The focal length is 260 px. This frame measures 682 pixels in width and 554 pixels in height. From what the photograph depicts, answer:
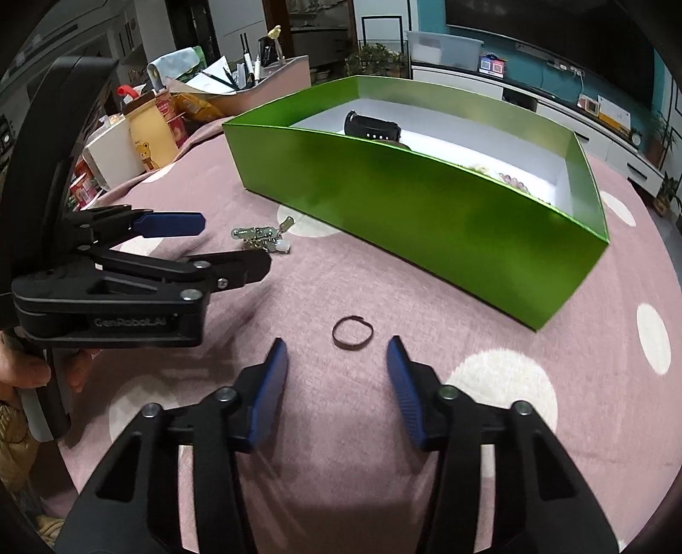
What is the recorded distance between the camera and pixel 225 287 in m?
0.118

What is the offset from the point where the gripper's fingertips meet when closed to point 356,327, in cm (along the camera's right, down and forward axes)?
(1.0, -0.9, 1.1)

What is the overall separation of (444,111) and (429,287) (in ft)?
0.746

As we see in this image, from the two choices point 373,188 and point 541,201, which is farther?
point 373,188

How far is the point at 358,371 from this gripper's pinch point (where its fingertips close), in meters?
0.015

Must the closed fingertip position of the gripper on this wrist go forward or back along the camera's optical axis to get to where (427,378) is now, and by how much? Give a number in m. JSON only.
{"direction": "back", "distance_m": 0.042}

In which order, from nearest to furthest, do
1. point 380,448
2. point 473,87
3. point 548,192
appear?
point 380,448
point 548,192
point 473,87

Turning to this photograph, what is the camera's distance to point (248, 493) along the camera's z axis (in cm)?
8.7

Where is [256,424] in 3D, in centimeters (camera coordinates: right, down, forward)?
(-2.4, 4.5, 6.7)

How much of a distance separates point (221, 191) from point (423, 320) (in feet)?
0.769

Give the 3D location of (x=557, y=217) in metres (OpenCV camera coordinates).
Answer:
(0.088, -0.024, 0.075)

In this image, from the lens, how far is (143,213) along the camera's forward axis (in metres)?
0.140

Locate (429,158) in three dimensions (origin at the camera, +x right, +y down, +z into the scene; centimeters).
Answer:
(4.0, -5.2, 10.1)

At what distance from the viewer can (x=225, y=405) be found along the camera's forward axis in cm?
6.9

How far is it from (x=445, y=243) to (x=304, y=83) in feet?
1.679

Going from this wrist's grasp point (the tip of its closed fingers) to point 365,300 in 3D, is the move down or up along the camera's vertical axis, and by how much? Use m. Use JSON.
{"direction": "up", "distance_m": 0.023}

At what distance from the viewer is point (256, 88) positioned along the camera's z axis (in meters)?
0.365

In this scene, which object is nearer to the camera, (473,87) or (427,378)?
(427,378)

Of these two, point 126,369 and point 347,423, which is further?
point 126,369

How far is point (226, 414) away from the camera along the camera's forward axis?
0.222 ft

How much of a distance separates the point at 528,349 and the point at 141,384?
9.36 inches

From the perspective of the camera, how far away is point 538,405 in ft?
0.312

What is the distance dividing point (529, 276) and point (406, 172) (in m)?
0.080

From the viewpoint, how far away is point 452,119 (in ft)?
0.793

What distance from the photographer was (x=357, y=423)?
4.24 inches

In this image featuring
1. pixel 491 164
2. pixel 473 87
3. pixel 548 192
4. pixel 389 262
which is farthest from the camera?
pixel 473 87

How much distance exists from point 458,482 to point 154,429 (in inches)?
3.22
